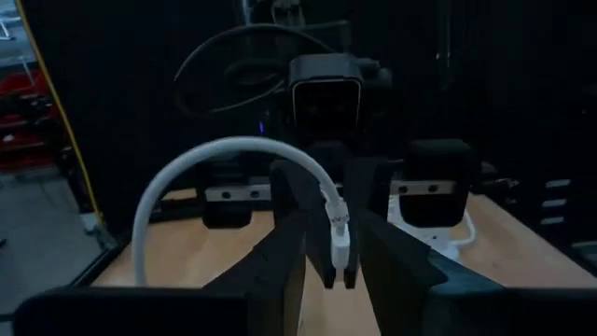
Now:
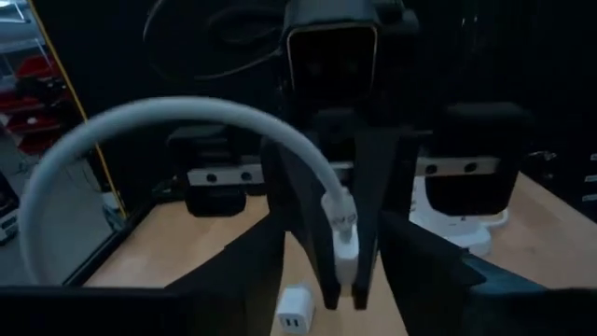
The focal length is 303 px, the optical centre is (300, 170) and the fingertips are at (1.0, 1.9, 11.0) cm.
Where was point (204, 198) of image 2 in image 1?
[218, 212]
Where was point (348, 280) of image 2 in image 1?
[342, 265]
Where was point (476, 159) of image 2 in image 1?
[437, 182]
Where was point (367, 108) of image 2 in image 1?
[350, 141]
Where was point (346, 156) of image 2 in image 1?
[336, 178]
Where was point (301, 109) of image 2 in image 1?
[301, 141]
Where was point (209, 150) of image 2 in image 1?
[225, 172]
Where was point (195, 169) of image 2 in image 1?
[212, 187]
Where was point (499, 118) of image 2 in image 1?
[450, 153]
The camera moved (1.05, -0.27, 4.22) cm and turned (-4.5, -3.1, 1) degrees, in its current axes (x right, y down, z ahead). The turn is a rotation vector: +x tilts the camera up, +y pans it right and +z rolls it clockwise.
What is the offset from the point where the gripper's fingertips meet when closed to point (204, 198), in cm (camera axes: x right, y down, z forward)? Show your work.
Match in image 1: (218, 212)
Lens distortion: small
With the camera's turn undone = (218, 212) rotated by (4.5, 3.1, -1) degrees = (236, 189)
Shift in x = 236 − 204 = 32 px
Pixels from centre = 236 − 300 = -64 px
Depth = (focal length × move right − pixels from centre × move ahead) ÷ shift = (303 × 1.05 − (-64) × 4.22) ÷ 32 = (318.15 − (-270.08)) ÷ 32 = 588.23 ÷ 32 = 18.4 cm
Right of the camera = (x − centre x) × depth ÷ focal length = (204 − 300) × 18.4 ÷ 303 = -5.8 cm
Down from the camera = (y − centre y) × depth ÷ focal length = (198 − 170) × 18.4 ÷ 303 = 1.7 cm
Offset = (right, down, depth) − fingertips = (-5.8, 1.7, 18.4) − (1.0, 1.9, 11.0) = (-6.8, -0.2, 7.4) cm
Would the fingertips close on that exact spot? no
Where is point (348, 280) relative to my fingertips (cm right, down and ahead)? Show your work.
Match in image 1: (342, 265)
Lens distortion: small
With the camera's turn undone = (342, 265) rotated by (4.5, 3.1, -1) degrees = (359, 239)
Shift in y = 239 − 280 = -41 px
Pixels from centre = 239 − 170 = 69 px
Depth = (focal length × move down − pixels from centre × move ahead) ÷ shift = (303 × (-0.27) − 69 × 4.22) ÷ (-41) = (-81.81 − 291.18) ÷ (-41) = -372.99 ÷ (-41) = 9.1 cm
Right of the camera = (x − centre x) × depth ÷ focal length = (348 − 300) × 9.1 ÷ 303 = 1.4 cm
Down from the camera = (y − centre y) × depth ÷ focal length = (280 − 170) × 9.1 ÷ 303 = 3.3 cm
Offset = (right, down, depth) − fingertips = (1.4, 3.3, 9.1) − (1.0, 1.9, 11.0) = (0.4, 1.4, -1.9) cm
Would the fingertips close on that exact spot? yes
